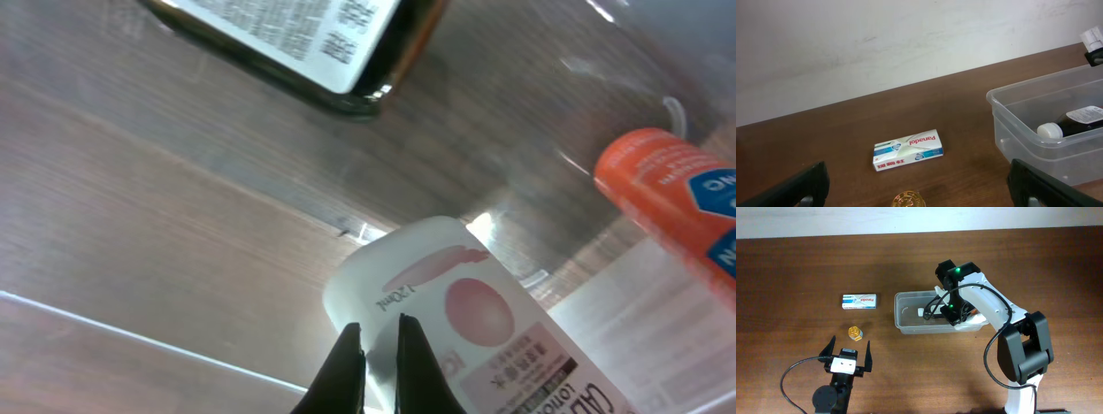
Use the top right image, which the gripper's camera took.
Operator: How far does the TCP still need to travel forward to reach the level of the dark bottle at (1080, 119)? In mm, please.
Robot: 176 mm
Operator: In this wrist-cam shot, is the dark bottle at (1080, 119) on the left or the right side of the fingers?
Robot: right
